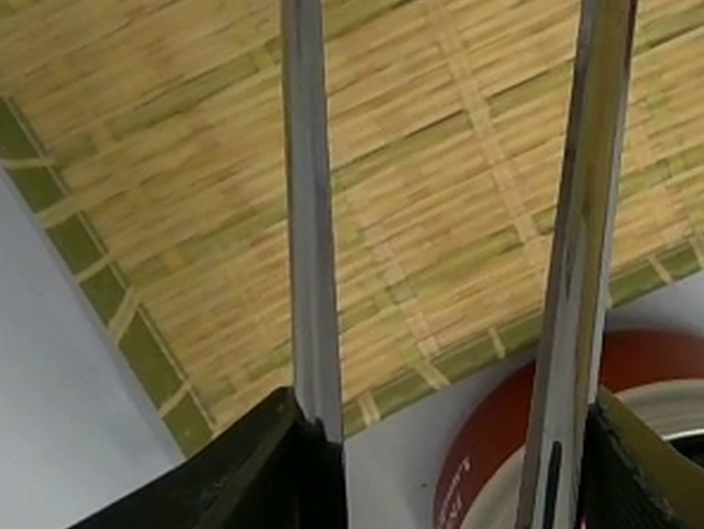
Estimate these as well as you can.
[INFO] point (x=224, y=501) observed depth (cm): 9.9
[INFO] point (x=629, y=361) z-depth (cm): 23.5
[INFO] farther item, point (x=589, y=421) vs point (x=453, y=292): point (x=453, y=292)
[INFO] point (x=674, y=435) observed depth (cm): 21.1
